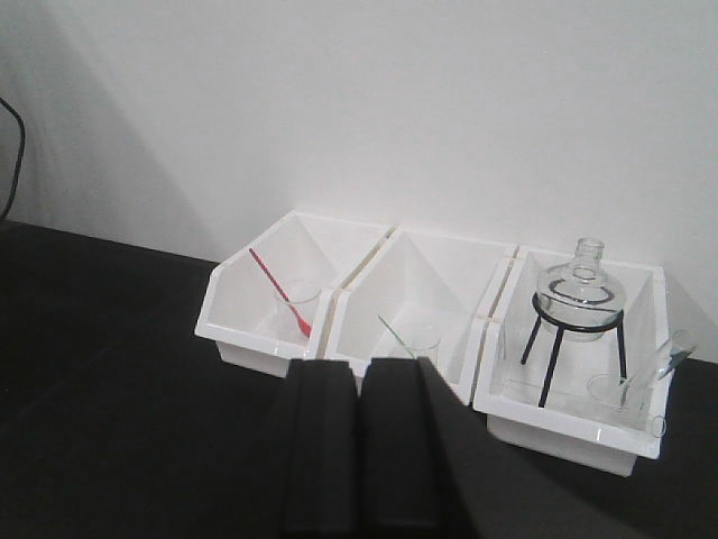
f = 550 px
- Estimate depth: the surface at [284, 316]. (Unit: inches) Roughly is fine.
- Approximately 27 in.
- Work out how far the surface at [689, 240] is from the camera's viewpoint. (Unit: inches) Roughly is fine.
- Roughly 24 in.
- Between the surface at [159, 219] and the surface at [636, 183], what's closest to the camera?
- The surface at [636, 183] is nearer the lens.
- Depth reading at the surface at [419, 308] (inches)? Roughly is fine.
- Estimated at 29 in.
